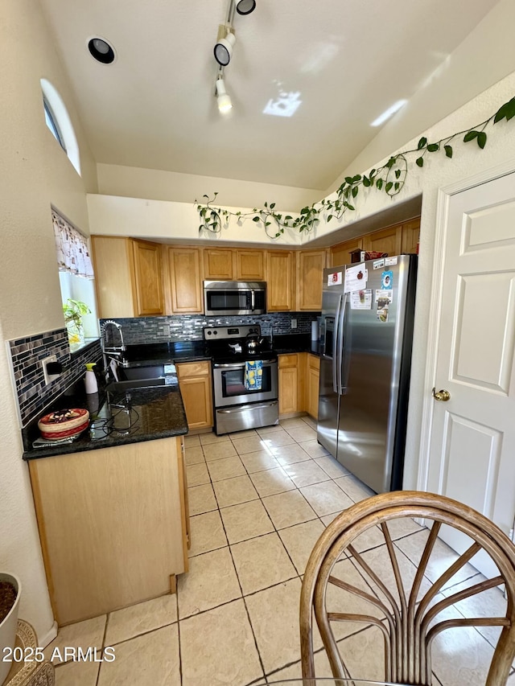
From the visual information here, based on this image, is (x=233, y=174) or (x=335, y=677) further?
(x=233, y=174)

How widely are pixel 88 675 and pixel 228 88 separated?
3.52m

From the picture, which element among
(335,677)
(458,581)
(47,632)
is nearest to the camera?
(335,677)

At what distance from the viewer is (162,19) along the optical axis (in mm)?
1645

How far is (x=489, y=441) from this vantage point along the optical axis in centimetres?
140

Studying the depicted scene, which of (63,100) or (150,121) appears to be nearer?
(63,100)

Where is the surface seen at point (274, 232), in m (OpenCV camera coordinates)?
(0.19, -1.21, 3.00)

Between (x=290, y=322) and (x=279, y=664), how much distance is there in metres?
3.10

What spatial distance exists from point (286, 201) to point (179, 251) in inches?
59.0

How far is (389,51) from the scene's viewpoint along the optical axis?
194cm

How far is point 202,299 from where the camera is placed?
3092 mm

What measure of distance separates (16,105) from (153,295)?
5.81 feet

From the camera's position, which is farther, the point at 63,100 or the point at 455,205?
the point at 63,100

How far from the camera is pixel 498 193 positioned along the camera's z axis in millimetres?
1277

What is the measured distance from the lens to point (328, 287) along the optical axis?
241 cm

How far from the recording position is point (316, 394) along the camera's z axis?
3160 millimetres

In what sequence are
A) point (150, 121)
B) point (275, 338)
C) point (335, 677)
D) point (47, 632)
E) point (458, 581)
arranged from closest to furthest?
point (335, 677)
point (47, 632)
point (458, 581)
point (150, 121)
point (275, 338)

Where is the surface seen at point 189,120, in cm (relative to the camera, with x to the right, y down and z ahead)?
(-58, -191, 236)

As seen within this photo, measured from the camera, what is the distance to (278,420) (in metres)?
3.34

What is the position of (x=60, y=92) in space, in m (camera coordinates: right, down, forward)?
(-1.27, -1.61, 1.78)

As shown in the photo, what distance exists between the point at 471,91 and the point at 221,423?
3374 mm

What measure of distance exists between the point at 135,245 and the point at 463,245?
2579 mm

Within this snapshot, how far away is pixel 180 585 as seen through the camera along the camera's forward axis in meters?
1.46
